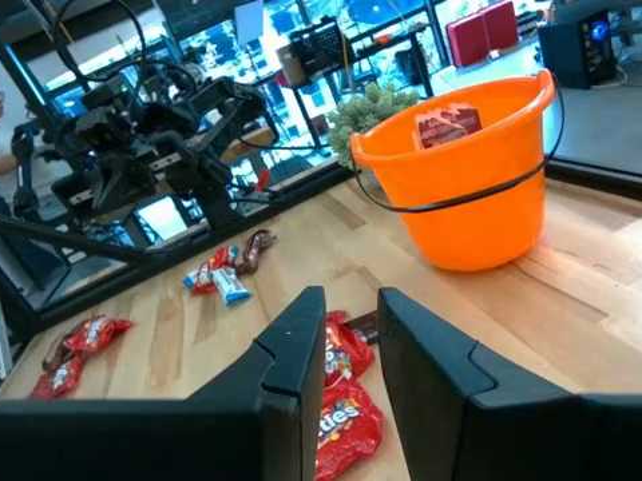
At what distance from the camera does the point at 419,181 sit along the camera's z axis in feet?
1.078

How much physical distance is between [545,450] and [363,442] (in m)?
0.257

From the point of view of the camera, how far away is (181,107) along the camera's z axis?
67.2cm

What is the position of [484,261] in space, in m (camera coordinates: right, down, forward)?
(0.140, 0.018, 0.370)

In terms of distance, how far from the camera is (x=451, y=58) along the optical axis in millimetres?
4139

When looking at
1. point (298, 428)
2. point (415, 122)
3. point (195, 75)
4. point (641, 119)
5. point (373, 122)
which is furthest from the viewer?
point (641, 119)

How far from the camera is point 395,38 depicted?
11.813ft

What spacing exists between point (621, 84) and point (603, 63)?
0.888 feet

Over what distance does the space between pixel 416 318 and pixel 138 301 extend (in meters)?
0.655

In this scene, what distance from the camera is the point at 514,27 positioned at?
4.156m

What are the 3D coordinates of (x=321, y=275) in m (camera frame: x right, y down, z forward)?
(0.001, 0.040, 0.500)

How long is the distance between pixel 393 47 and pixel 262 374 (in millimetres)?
3959

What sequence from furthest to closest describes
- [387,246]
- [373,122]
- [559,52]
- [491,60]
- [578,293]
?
1. [491,60]
2. [559,52]
3. [373,122]
4. [387,246]
5. [578,293]

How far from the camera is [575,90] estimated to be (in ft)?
11.232

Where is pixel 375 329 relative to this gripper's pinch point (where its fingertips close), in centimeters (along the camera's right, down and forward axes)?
(3.5, 5.7, 25.6)

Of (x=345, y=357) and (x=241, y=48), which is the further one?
(x=241, y=48)

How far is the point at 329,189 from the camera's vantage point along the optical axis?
2.500 ft

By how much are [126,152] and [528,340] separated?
1.631ft

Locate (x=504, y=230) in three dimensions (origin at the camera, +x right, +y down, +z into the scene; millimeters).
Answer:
(149, -8, 352)

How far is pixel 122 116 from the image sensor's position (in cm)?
55.7

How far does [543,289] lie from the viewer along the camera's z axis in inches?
13.35

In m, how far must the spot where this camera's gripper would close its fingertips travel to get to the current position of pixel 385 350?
0.016

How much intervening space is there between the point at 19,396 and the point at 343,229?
0.461 meters

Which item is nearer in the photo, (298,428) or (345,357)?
(298,428)

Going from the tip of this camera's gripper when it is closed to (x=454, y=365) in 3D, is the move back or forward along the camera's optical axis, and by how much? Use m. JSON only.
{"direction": "back", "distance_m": 0.043}

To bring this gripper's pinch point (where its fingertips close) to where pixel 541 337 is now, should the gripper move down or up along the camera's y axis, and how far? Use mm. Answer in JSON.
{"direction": "down", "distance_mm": 49}
